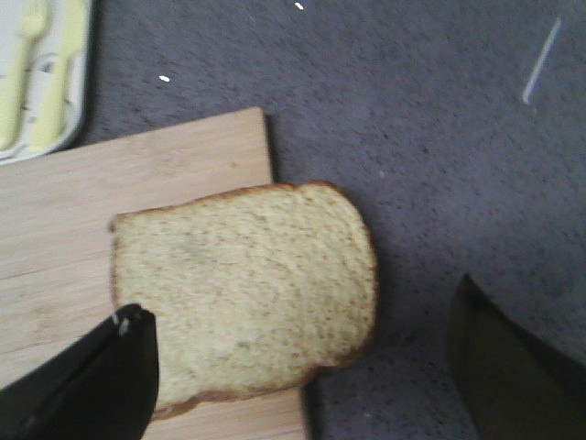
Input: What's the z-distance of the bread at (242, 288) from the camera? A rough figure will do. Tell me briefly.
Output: Maybe 252 millimeters.
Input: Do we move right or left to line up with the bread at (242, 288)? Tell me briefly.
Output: Left, I think.
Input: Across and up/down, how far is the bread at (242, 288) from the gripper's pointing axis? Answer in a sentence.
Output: It's 31 millimeters left and 59 millimeters down in the gripper's frame.
